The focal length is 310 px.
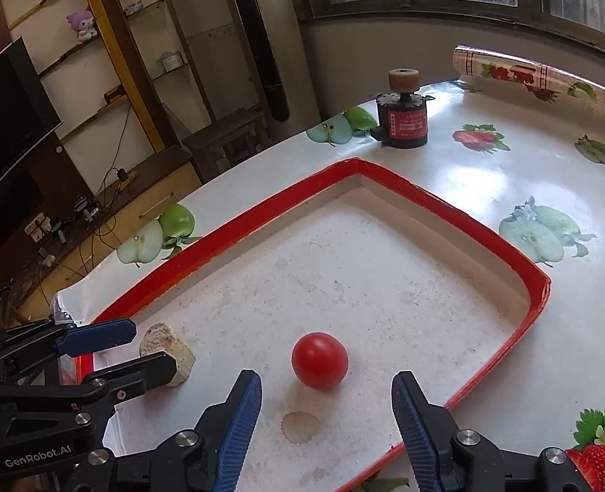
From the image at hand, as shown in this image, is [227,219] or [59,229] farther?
[59,229]

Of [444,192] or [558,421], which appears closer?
[558,421]

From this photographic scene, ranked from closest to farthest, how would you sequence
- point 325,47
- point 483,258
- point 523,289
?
point 523,289 < point 483,258 < point 325,47

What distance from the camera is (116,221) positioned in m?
1.488

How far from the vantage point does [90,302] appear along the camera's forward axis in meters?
0.270

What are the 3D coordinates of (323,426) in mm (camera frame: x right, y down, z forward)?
(10, 96, 148)

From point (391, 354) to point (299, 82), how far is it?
77.02 inches

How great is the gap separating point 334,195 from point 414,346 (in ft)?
0.539

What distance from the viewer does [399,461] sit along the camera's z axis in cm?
12.6

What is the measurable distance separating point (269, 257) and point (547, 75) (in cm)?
47.2

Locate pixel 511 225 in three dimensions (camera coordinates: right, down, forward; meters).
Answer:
(0.173, -0.023, 0.221)

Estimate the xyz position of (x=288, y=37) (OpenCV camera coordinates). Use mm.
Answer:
(-103, -1262, 1584)

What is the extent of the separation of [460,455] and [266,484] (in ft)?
0.388

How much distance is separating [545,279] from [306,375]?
15.1cm

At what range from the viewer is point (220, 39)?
1.690 meters

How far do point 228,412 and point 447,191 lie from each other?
0.264 m

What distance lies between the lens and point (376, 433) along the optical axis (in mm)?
139

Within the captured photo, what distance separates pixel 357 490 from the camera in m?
0.120

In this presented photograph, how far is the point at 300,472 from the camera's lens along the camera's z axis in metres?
0.132

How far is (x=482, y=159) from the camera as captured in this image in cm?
29.6

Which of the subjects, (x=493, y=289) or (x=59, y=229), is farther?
(x=59, y=229)

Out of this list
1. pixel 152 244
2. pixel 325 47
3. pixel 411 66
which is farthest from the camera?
pixel 325 47

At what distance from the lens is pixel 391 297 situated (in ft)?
0.648
